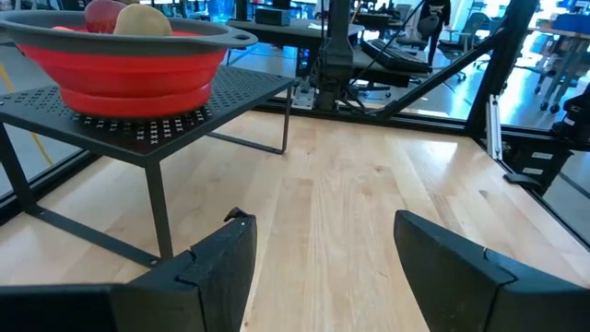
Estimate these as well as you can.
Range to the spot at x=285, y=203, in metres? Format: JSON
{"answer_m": 0.426}
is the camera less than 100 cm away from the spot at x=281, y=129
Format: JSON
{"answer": true}
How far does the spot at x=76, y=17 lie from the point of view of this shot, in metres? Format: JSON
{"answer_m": 0.324}
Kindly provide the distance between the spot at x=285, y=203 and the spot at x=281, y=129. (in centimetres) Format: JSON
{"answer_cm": 26.3}
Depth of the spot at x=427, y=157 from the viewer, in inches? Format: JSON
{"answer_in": 23.7}
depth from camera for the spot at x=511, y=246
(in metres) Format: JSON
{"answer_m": 0.386}
